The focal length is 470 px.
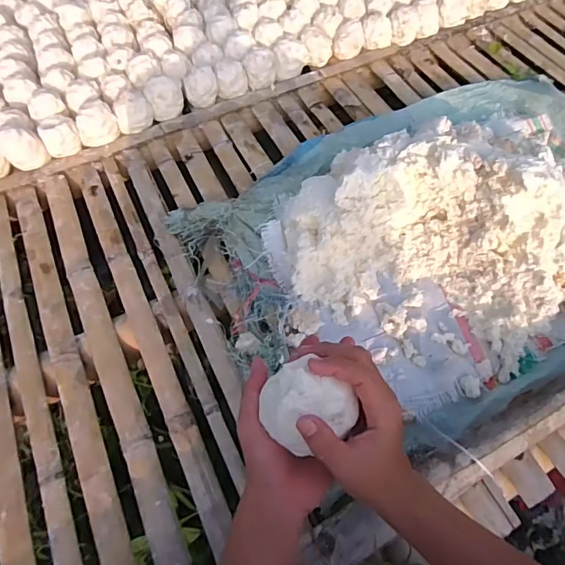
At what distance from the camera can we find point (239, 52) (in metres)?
1.132

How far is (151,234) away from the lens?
953 millimetres

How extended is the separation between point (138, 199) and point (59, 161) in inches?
8.36

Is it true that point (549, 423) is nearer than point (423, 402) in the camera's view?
Yes

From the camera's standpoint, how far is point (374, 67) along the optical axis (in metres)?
1.179

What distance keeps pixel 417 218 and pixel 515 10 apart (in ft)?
2.816

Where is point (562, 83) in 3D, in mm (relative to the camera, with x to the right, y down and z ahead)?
(696, -494, 1089)

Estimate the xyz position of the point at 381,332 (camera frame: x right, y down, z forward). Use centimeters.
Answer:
(17.2, 8.2, 79.2)

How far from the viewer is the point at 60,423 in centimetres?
75.7

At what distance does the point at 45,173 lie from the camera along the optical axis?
3.457ft

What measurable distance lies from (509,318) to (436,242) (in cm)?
18.6

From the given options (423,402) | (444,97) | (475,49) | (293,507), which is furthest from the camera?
(475,49)

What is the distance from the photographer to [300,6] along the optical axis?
121.1 cm

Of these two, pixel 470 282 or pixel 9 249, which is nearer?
pixel 470 282

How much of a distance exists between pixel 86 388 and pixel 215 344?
0.680ft

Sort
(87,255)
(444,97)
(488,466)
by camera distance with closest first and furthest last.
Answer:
(488,466)
(87,255)
(444,97)

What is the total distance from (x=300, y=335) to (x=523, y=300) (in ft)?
1.225

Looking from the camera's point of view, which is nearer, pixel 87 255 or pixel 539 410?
pixel 539 410

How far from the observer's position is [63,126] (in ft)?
3.425

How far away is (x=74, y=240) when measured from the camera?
0.966 m

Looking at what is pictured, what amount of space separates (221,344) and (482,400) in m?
0.421

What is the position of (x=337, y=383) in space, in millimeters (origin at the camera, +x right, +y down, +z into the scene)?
(48, 83, 398)

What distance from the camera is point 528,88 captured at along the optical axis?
1.040 metres
